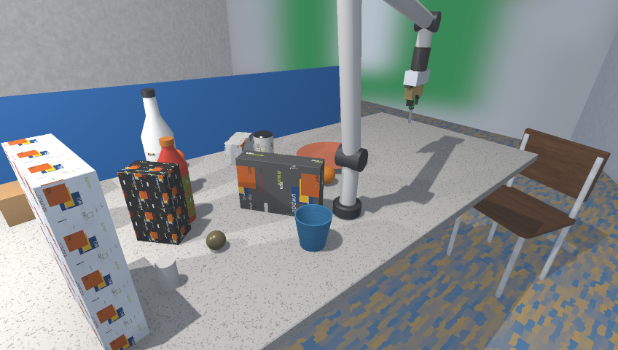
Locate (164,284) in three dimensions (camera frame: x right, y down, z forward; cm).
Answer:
(-26.6, 20.0, 55.5)

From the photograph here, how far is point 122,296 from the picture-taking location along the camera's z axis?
1.412ft

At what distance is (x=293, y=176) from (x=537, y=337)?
5.392 feet

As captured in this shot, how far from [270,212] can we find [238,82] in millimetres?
909

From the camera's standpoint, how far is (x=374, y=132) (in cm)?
141.1

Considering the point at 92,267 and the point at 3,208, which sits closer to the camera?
the point at 92,267

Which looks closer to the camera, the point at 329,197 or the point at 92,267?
the point at 92,267

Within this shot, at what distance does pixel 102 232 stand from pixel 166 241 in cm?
31.1

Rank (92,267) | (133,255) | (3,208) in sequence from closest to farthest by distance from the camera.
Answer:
(92,267), (133,255), (3,208)

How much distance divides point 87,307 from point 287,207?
0.457 meters

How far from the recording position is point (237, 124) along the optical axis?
1558 millimetres

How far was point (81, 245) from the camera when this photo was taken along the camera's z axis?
0.368 m

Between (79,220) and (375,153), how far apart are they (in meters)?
0.989

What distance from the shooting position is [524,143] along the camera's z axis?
72.42 inches

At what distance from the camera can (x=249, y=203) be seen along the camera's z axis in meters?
0.802

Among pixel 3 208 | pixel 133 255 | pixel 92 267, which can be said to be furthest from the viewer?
pixel 3 208

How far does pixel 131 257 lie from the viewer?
640 mm

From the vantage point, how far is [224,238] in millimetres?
659

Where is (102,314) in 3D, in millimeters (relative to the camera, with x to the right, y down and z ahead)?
(-284, 192, 415)

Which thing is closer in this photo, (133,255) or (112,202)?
(133,255)

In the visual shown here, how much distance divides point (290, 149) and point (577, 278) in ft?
6.645

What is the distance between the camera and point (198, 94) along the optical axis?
4.515 ft

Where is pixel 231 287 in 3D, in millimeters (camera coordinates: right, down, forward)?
(-147, 214, 573)
